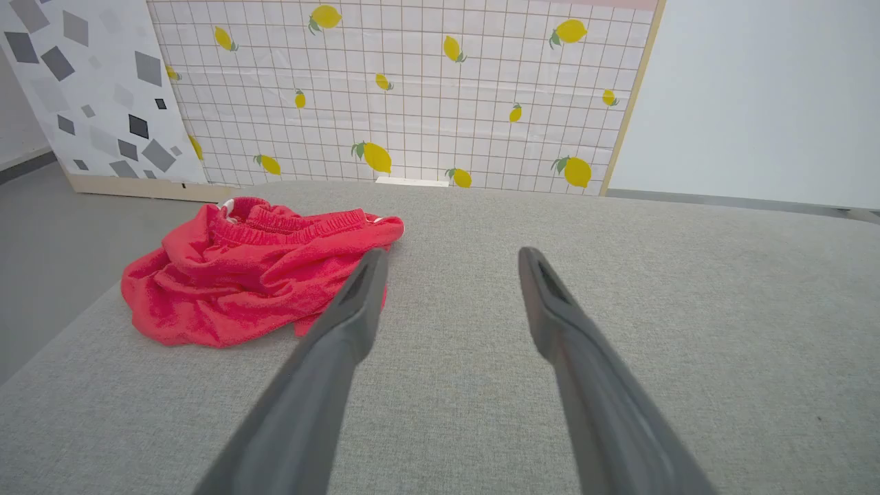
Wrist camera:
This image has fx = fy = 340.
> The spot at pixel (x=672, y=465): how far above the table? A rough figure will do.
0.17 metres
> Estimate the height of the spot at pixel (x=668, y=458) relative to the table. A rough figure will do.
0.17 metres
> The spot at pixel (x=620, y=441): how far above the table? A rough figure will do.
0.16 metres
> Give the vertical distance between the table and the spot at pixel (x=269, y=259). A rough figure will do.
0.05 metres
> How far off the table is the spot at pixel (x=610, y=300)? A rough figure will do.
0.00 metres
